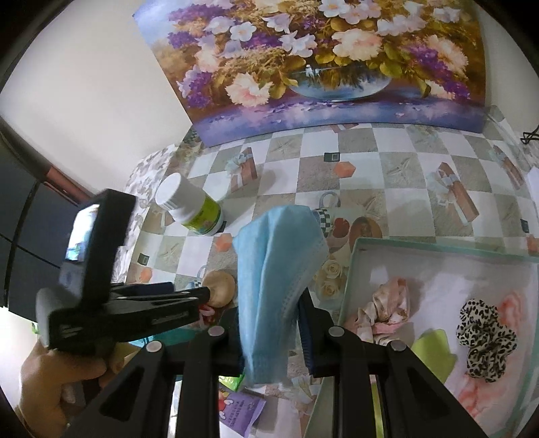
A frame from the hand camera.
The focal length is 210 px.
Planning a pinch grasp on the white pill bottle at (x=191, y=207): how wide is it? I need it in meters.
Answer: 0.055 m.
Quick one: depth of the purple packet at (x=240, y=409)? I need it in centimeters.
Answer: 17.6 cm.
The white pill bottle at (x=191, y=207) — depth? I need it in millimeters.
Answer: 256 mm.
